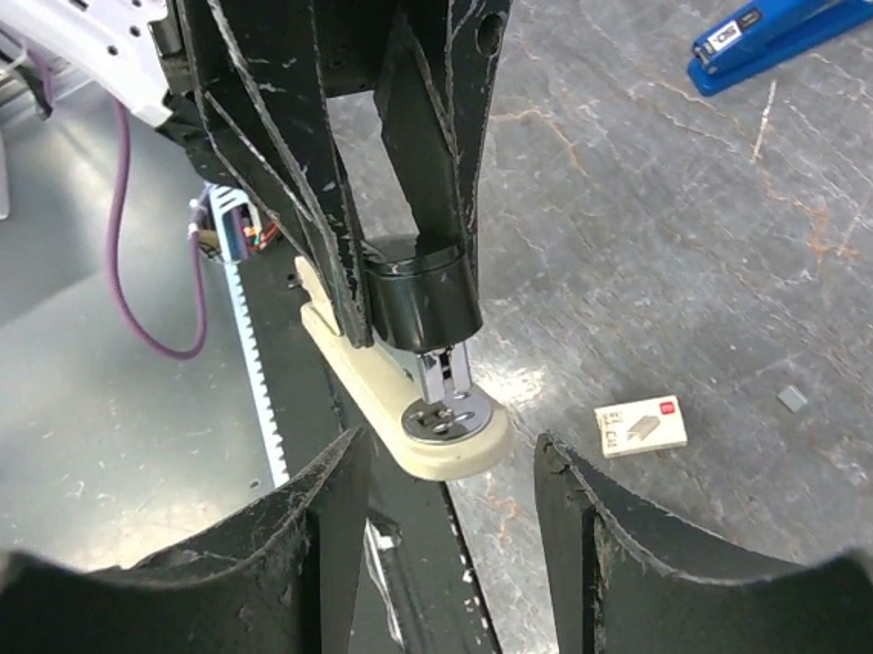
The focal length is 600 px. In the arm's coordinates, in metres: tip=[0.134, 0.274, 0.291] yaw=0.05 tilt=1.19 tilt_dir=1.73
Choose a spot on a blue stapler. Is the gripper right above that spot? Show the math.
Blue stapler: at (769, 31)
Spot straight below the gripper: (472, 453)
Gap right in the picture ≈ 0.166 m
Gap up in the picture ≈ 0.313 m
Picture right, in the arm's axes = (cos(yaw), sin(yaw)) = (cos(0.05), sin(0.05)) = (0.999, 0.050)
Picture up, in the arm's axes = (-sin(yaw), cos(yaw)) = (-0.050, 0.999)
Move = gap right × picture right + gap up × picture up = 0.166 × (0.999, 0.050) + 0.313 × (-0.050, 0.999) = (0.150, 0.321) m
Goal = tip + move = (0.134, 0.274) + (0.150, 0.321) = (0.284, 0.595) m
Distance to move = √(0.150² + 0.321²) = 0.354 m
Lined up (within 0.02 m)? 0.354 ≥ 0.02, so no
